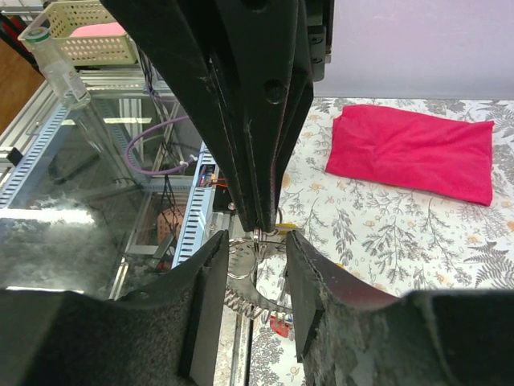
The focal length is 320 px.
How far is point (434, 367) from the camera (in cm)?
3.0
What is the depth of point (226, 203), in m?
0.556
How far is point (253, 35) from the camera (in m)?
0.090
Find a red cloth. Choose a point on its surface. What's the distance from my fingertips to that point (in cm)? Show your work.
Where the fingertips would meet: pixel (258, 236), depth ≈ 14.9 cm
Red cloth: pixel (386, 145), depth ≈ 60.2 cm
Forward = object depth − fingertip depth = 60.2 − 14.9 = 45.3 cm
Right of the fingertips ≈ 24.5 cm
Down from the fingertips ≈ -11.7 cm
Straight-line distance = √(forward² + right² + down²) = √(45.3² + 24.5² + (-11.7)²) = 52.8 cm
